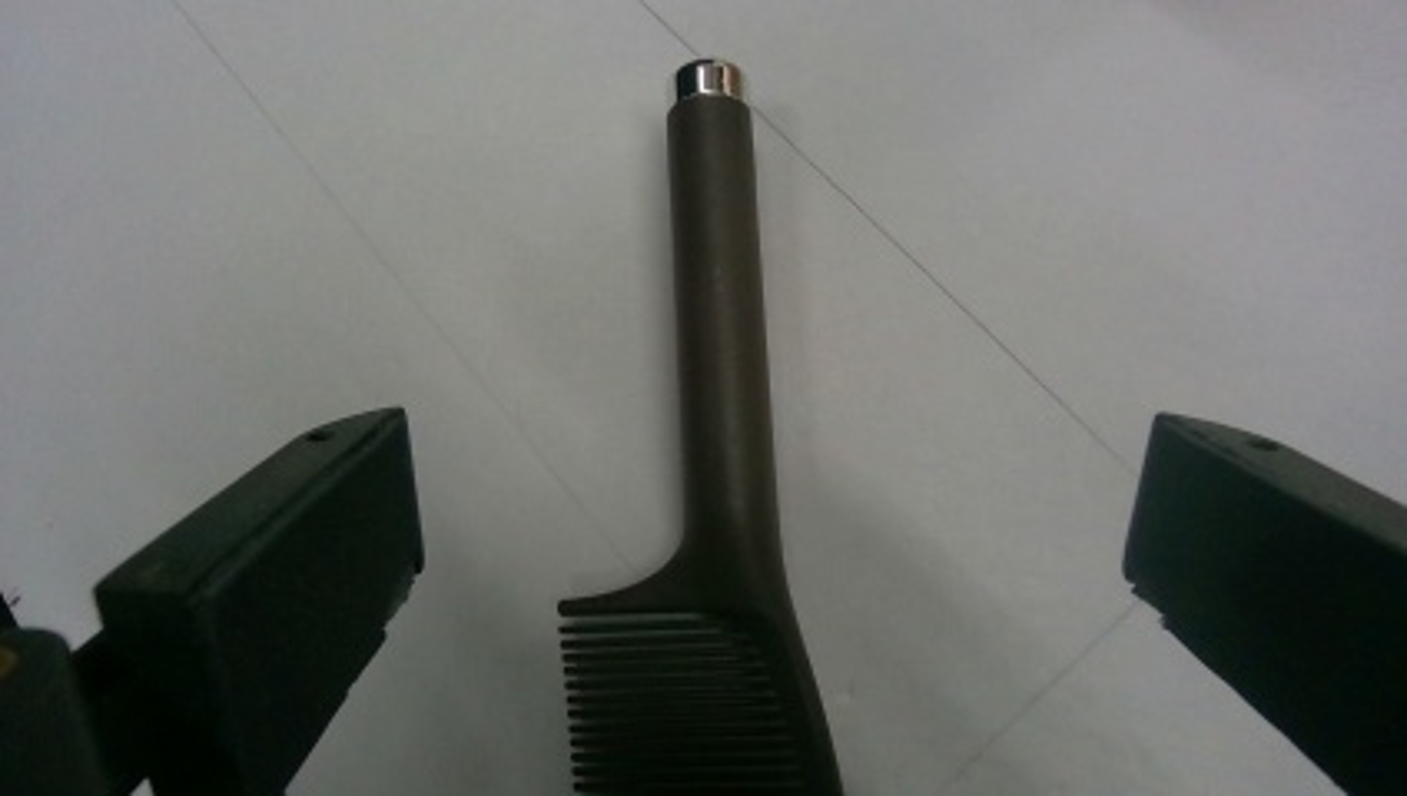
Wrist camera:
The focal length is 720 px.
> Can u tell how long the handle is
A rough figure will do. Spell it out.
one hundred three millimetres
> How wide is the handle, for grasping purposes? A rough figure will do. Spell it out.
seventeen millimetres
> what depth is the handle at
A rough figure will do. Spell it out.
one hundred forty-four millimetres
